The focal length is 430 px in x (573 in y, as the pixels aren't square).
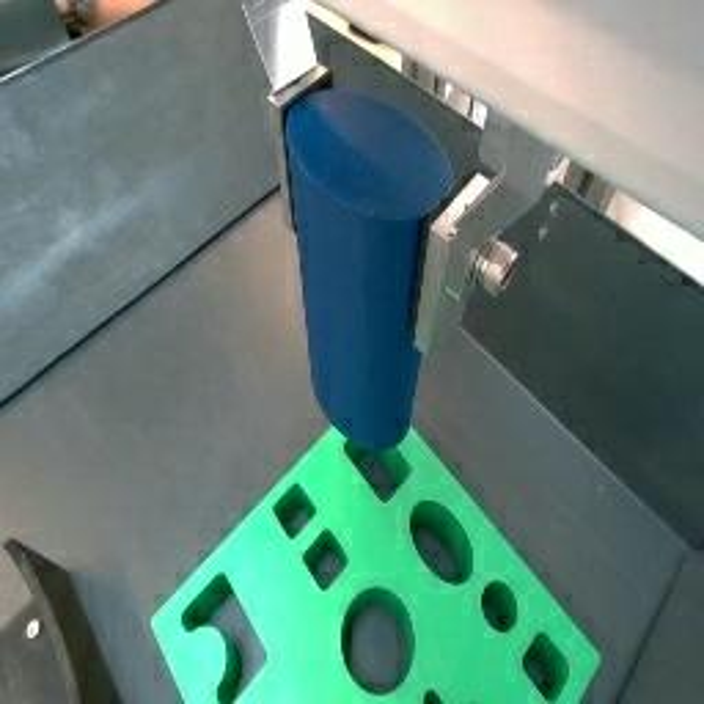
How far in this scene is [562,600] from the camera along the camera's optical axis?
14.11 inches

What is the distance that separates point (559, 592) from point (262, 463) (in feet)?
0.911

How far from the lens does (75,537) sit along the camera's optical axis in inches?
15.27

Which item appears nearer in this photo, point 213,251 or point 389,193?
point 389,193

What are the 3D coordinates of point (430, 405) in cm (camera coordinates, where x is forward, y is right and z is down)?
(44.0, 8.8, 4.1)

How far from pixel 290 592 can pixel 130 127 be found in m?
0.407

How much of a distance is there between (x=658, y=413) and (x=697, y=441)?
0.028m

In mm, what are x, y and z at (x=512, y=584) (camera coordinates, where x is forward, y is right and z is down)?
(318, 126, 130)

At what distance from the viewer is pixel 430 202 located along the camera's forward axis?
115 millimetres

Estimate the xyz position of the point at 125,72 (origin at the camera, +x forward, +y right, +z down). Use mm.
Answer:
(448, -231, -221)

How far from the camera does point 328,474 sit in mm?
358

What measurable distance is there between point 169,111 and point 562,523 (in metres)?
0.531

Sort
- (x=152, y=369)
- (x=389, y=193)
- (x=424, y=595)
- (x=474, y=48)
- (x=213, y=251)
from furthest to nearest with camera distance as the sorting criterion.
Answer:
(x=213, y=251), (x=152, y=369), (x=424, y=595), (x=389, y=193), (x=474, y=48)

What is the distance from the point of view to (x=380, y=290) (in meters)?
0.128

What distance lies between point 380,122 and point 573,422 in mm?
371

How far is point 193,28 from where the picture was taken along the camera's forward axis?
1.593 feet

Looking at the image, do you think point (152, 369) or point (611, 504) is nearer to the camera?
point (611, 504)

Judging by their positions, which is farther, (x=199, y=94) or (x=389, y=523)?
(x=199, y=94)

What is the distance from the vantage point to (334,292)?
0.134 meters

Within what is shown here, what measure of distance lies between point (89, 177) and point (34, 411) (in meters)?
0.195

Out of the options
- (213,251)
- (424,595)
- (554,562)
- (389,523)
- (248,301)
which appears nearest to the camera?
(424,595)

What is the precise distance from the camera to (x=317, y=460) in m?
0.363

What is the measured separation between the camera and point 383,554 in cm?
33.0
